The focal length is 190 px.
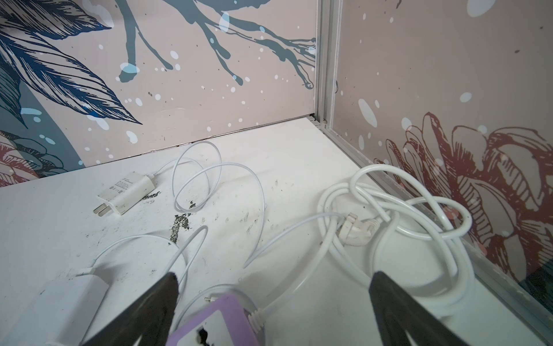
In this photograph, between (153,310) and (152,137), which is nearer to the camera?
(153,310)

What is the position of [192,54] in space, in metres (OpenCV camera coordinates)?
(-0.170, -0.223, 0.386)

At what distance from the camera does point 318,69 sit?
458 mm

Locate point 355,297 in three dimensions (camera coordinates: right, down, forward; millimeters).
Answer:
(73, 107, 182)

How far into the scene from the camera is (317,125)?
491 mm

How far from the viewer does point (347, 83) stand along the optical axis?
415 mm

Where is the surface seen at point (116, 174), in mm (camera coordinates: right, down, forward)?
(-299, 3, 362)

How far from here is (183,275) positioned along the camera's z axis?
208 millimetres

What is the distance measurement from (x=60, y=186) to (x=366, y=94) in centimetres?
58.4

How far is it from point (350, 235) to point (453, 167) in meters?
0.172

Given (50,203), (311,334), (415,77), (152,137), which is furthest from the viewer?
(152,137)

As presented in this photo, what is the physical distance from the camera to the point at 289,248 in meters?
0.222

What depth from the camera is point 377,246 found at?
0.663ft

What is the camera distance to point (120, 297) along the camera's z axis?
0.200m

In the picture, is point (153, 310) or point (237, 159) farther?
point (237, 159)

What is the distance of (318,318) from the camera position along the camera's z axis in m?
0.172

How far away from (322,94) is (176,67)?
1.083 feet

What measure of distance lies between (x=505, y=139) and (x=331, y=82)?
32.9cm

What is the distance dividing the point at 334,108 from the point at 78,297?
52.0 cm

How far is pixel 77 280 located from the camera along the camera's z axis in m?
0.189

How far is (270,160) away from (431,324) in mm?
306

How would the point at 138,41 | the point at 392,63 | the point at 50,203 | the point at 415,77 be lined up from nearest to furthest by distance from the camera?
the point at 415,77, the point at 392,63, the point at 50,203, the point at 138,41

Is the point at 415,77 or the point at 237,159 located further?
the point at 237,159
